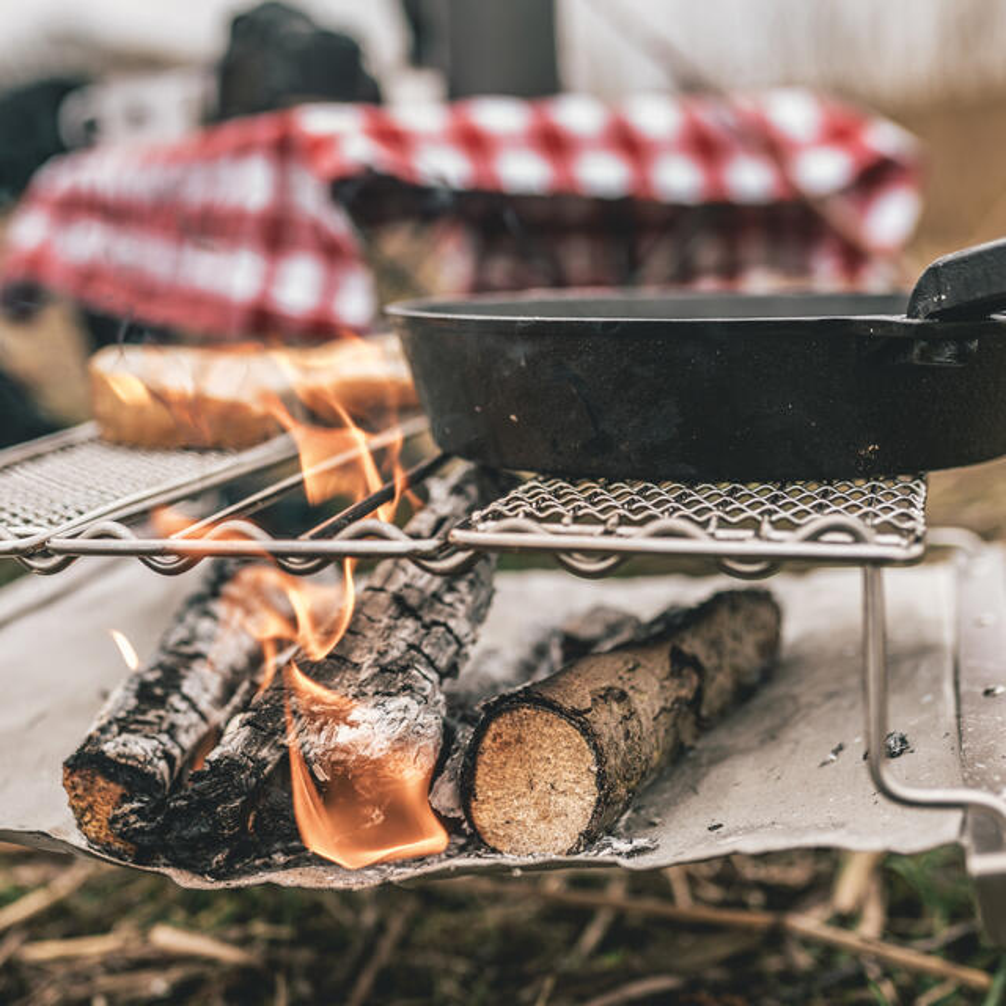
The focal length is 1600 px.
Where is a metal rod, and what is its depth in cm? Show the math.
Position in the image: (301, 477)
Edge pixels: (172, 536), (426, 420)
Apparent size = sqrt((426 - 172)^2 + (536 - 420)^2) = 279 px
Physical size ≈ 11.3 cm
Depth = focal length * physical size / apparent size = 1600 * 11.3 / 279 = 64.8 cm
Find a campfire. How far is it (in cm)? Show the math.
Position in the image: (373, 697)
Edge pixels: (96, 722), (769, 665)
Apparent size = sqrt((769 - 96)^2 + (722 - 665)^2) = 675 px
Physical size ≈ 25.5 cm
Depth = focal length * physical size / apparent size = 1600 * 25.5 / 675 = 60.4 cm
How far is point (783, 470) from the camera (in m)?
0.58
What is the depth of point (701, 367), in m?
0.57
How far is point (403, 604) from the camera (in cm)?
63.8
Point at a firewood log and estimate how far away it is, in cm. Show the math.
Position in the image: (360, 673)
Edge pixels: (187, 865), (495, 484)
Apparent size = sqrt((495 - 187)^2 + (865 - 484)^2) = 490 px
Physical size ≈ 18.5 cm
Depth = focal length * physical size / apparent size = 1600 * 18.5 / 490 = 60.4 cm
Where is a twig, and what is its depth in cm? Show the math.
Position in the image: (761, 926)
Edge pixels: (464, 884), (987, 973)
Apparent size = sqrt((987 - 464)^2 + (973 - 884)^2) = 531 px
Physical size ≈ 24.6 cm
Depth = focal length * physical size / apparent size = 1600 * 24.6 / 531 = 74.1 cm
